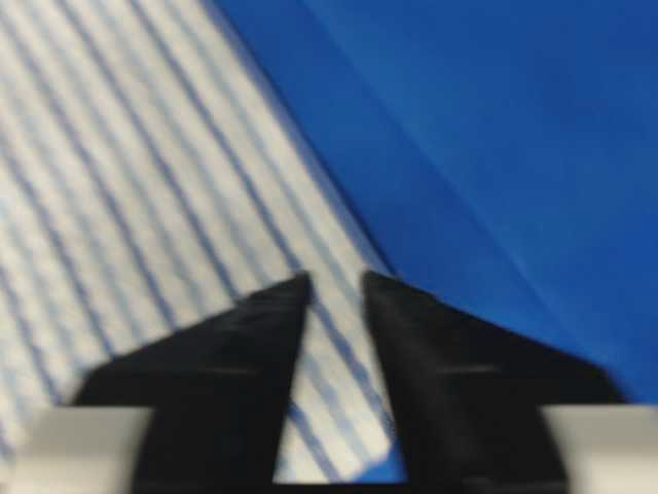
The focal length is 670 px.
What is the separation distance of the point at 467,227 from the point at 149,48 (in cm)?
16.5

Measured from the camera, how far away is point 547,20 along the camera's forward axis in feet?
0.954

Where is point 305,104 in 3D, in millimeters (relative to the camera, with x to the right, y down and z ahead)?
(-8, -67, 293)

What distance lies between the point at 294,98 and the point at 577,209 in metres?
0.128

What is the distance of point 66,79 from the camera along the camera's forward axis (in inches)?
12.02

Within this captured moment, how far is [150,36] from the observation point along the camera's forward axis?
1.012 ft

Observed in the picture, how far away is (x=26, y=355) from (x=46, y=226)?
0.055m

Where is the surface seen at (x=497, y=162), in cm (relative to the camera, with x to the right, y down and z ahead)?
(7.2, -3.9, 27.7)

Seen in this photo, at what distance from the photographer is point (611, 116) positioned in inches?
10.93

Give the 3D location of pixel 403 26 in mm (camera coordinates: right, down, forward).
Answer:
(35, -103, 299)

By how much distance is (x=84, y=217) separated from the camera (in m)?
0.288

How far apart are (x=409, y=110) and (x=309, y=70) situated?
0.049m

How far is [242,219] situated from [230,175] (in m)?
0.021

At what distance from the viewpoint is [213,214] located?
285mm

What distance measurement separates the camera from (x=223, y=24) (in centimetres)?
30.8

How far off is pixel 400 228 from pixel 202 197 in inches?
3.38

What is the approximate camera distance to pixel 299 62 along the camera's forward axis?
0.982 feet

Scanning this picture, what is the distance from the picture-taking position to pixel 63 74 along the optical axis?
0.306m
